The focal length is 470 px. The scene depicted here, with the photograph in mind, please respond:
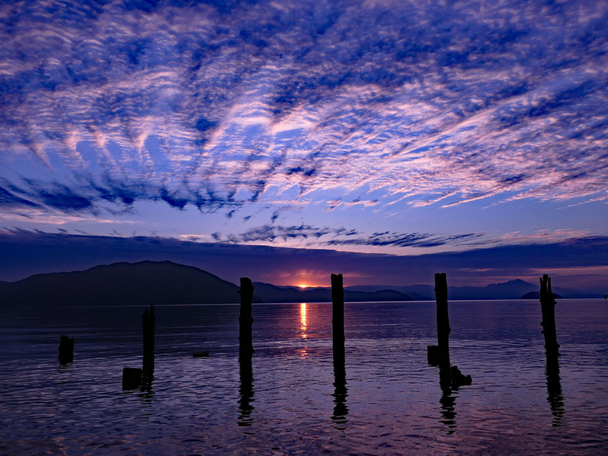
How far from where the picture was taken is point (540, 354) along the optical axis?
3178cm

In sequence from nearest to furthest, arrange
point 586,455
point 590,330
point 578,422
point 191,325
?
point 586,455 → point 578,422 → point 590,330 → point 191,325

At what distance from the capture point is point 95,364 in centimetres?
3009

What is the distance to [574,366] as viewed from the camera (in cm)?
2643

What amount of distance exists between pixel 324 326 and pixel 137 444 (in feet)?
203

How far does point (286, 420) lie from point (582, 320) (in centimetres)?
7953

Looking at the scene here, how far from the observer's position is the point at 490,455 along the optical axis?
11.7 metres

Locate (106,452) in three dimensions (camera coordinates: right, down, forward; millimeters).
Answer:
(-5153, 5883, 12222)

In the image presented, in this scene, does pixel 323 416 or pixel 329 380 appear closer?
pixel 323 416

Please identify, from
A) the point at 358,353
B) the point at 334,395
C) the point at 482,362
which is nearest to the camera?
the point at 334,395

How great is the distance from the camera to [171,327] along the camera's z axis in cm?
7277

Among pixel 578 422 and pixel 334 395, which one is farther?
pixel 334 395

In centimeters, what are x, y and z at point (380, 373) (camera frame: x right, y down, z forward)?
(410, 787, 2517)

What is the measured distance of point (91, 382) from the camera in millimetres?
23358

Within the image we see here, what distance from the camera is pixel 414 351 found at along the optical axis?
117 ft

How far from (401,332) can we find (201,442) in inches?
1793

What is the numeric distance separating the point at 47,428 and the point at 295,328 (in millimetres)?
58217

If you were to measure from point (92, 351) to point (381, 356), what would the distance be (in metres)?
23.0

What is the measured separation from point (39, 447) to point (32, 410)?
5379 mm

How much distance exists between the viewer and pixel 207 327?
231 feet

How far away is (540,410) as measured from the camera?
1626cm

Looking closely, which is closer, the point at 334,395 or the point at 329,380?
the point at 334,395

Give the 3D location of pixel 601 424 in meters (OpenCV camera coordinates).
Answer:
(9.24, 6.11, 14.46)
